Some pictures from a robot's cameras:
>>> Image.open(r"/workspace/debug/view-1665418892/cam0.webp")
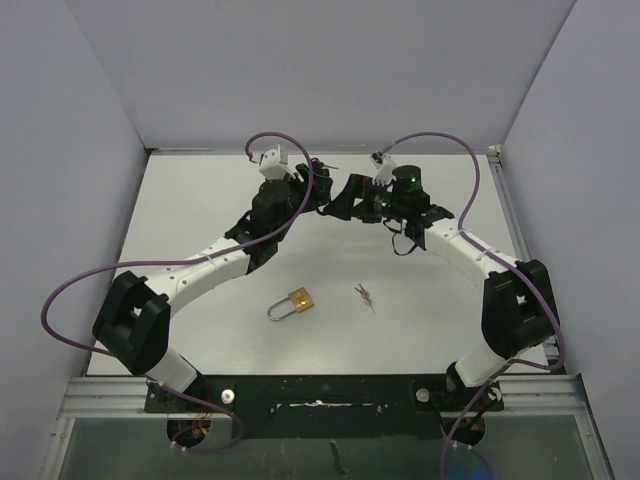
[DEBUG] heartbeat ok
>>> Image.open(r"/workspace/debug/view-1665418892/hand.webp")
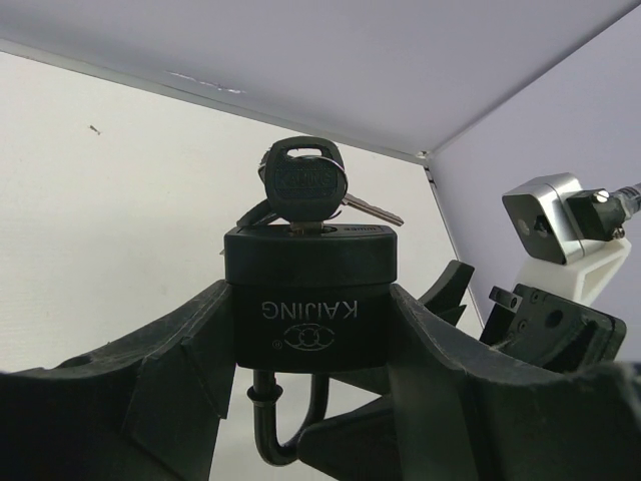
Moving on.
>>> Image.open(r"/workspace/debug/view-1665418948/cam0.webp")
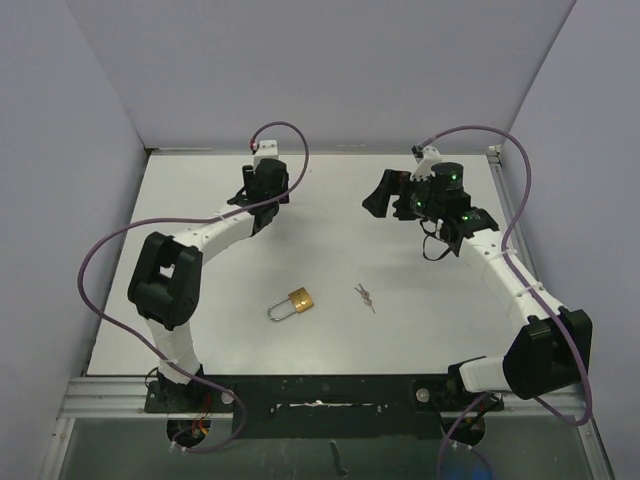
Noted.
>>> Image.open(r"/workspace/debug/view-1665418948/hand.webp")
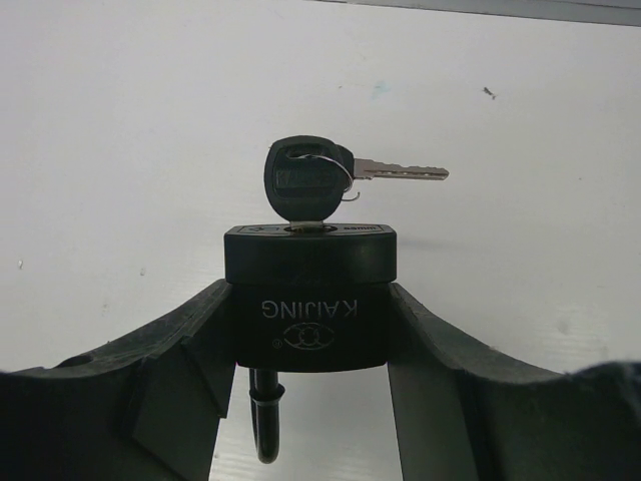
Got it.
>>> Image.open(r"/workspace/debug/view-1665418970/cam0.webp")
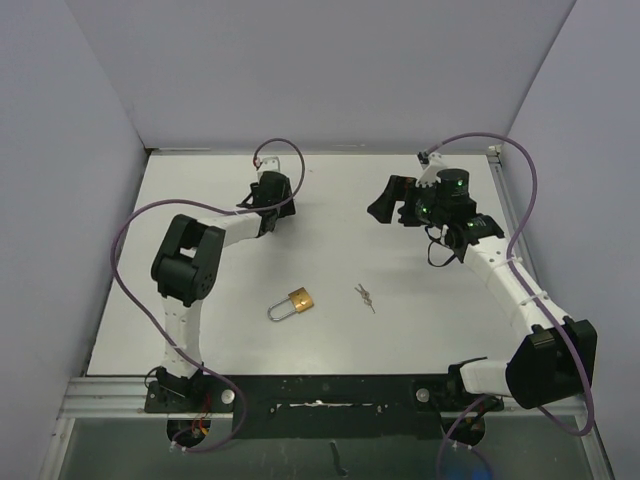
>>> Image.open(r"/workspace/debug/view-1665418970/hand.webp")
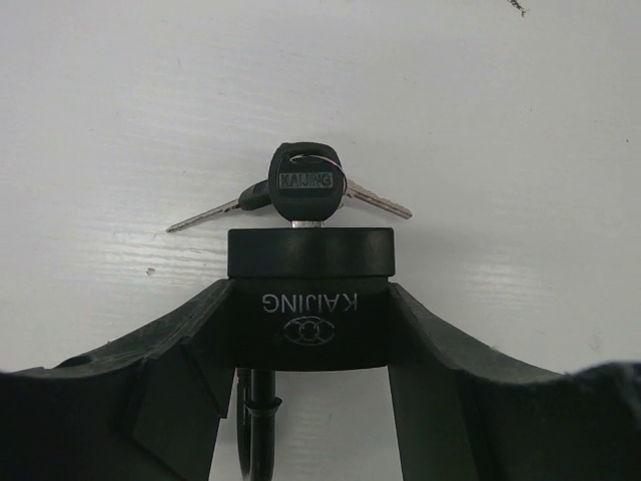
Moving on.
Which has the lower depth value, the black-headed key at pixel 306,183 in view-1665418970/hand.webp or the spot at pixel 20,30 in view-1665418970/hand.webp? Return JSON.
{"estimate": "black-headed key at pixel 306,183 in view-1665418970/hand.webp"}

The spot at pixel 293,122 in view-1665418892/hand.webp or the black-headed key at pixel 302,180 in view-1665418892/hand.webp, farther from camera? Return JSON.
{"estimate": "spot at pixel 293,122 in view-1665418892/hand.webp"}

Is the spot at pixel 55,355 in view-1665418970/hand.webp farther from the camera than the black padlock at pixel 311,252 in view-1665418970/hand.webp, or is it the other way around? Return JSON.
{"estimate": "spot at pixel 55,355 in view-1665418970/hand.webp"}

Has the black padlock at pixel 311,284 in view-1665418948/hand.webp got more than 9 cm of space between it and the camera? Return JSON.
{"estimate": true}

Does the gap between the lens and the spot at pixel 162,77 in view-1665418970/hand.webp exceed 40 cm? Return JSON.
{"estimate": false}

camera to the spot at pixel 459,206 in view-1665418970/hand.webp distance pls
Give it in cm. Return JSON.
{"estimate_cm": 19.3}

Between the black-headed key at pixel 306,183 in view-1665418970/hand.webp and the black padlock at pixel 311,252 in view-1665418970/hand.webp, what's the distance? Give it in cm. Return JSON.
{"estimate_cm": 2.4}

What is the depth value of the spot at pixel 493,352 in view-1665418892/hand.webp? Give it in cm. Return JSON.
{"estimate_cm": 8.1}

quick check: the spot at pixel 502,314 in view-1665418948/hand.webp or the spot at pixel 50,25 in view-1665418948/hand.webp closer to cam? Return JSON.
{"estimate": "spot at pixel 502,314 in view-1665418948/hand.webp"}

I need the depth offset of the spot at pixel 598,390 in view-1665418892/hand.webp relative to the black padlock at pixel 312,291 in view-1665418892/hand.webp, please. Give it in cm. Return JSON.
{"estimate_cm": -8.8}

